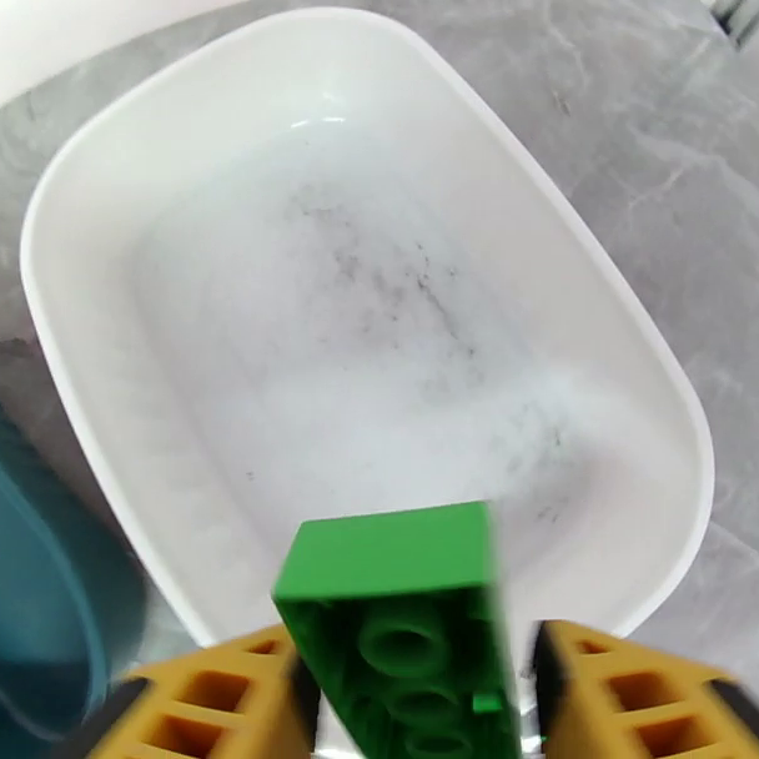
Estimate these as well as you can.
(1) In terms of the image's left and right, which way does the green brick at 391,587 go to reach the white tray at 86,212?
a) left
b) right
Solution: a
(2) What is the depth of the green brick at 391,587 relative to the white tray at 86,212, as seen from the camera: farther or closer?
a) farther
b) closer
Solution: b
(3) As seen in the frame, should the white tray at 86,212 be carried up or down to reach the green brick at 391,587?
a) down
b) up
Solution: a
